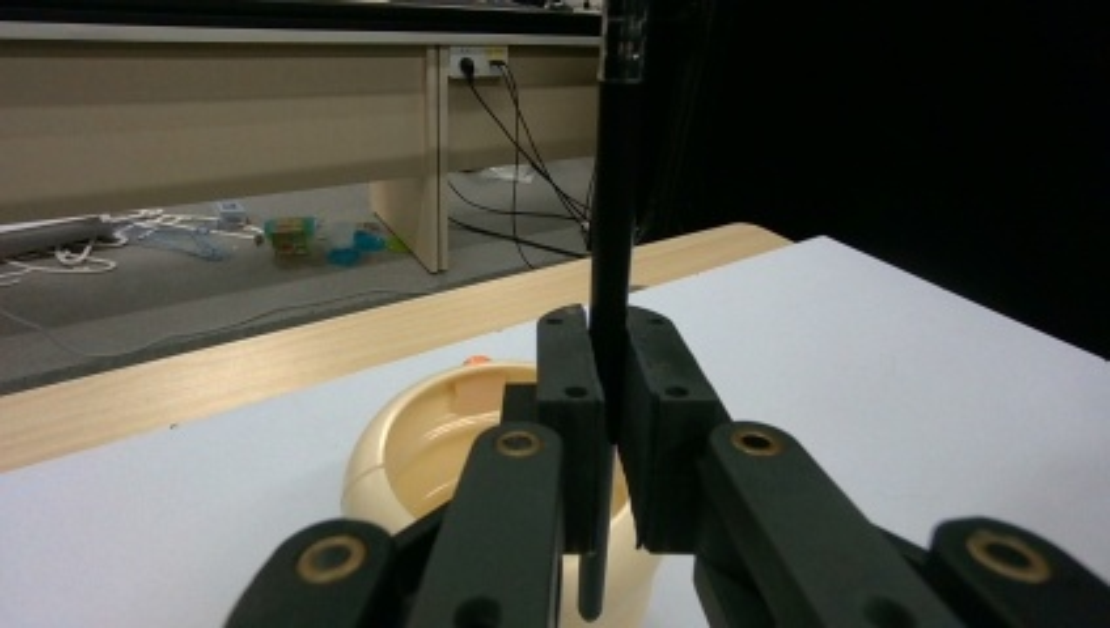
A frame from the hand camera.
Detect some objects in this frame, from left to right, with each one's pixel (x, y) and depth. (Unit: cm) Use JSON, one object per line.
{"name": "white cable", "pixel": [69, 262], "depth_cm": 168.1}
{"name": "beige desk", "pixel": [95, 119], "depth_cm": 118.0}
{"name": "beige desk", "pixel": [98, 409], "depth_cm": 33.2}
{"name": "green plastic container", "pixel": [286, 236], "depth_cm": 181.5}
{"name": "blue plastic object", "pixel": [344, 257], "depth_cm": 187.1}
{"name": "blue plastic object", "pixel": [365, 242], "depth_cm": 193.6}
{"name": "beige plastic cup", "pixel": [409, 459], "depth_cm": 20.2}
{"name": "white power outlet", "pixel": [483, 58], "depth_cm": 153.0}

